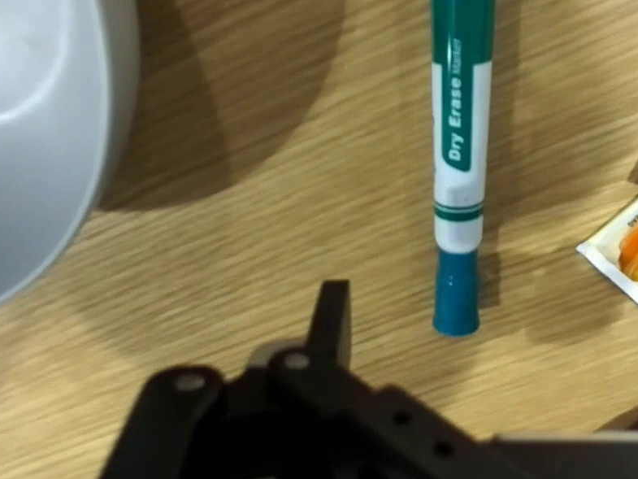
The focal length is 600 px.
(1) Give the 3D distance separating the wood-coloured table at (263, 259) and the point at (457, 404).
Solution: 10.8 centimetres.
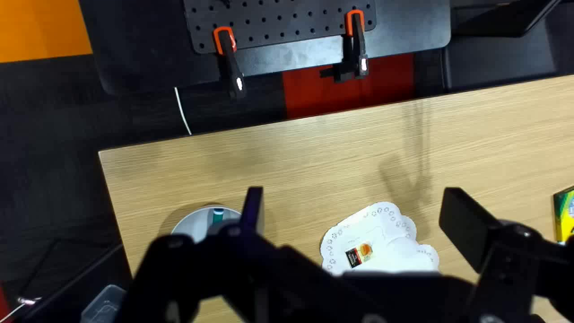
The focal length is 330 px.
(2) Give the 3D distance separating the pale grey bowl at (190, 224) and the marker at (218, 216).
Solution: 5.5 centimetres.
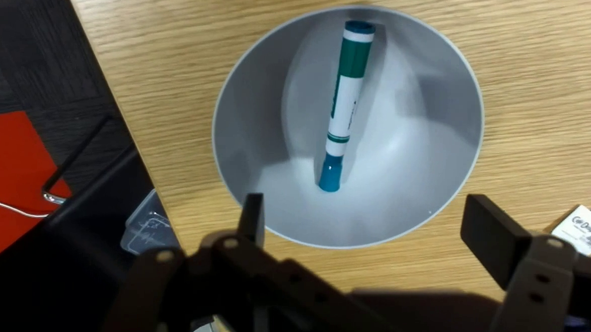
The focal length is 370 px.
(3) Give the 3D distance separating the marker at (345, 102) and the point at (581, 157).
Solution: 21.9 centimetres.
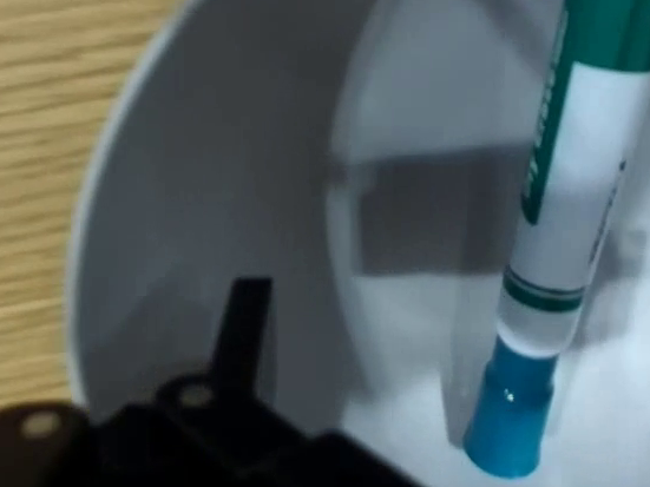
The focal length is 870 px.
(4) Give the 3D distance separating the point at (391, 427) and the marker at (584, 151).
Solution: 8.9 centimetres.
